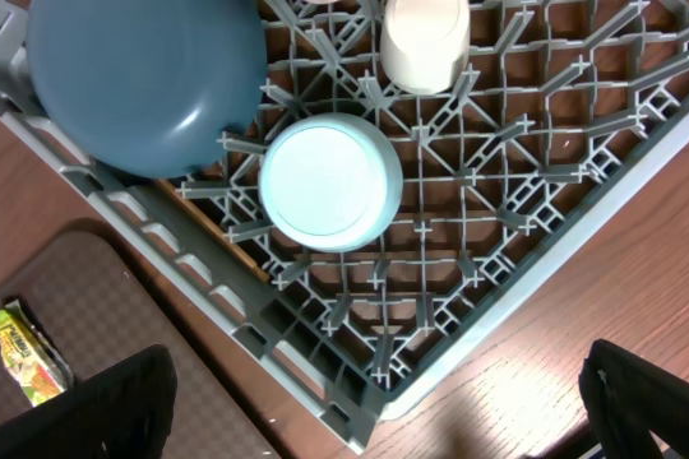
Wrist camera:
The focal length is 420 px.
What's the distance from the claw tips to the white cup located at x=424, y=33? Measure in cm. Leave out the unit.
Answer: 25.3
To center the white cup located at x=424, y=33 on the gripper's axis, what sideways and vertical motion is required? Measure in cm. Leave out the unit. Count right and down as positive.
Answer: [3.4, -7.5]
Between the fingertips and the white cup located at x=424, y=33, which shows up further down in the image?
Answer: the fingertips
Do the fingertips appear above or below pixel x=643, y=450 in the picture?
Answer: above
